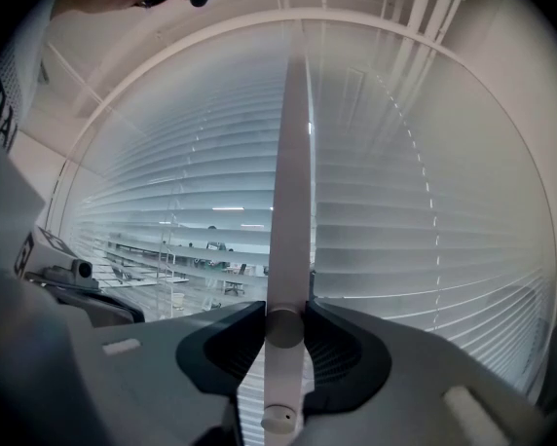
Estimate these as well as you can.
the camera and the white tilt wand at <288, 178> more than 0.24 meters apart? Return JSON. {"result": false}
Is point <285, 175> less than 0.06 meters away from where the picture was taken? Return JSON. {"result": false}
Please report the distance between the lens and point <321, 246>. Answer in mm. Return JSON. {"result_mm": 142}
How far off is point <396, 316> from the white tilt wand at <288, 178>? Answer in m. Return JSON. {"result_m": 0.18}
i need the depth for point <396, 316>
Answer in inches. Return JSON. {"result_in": 4}
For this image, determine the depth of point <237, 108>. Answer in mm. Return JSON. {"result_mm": 219}
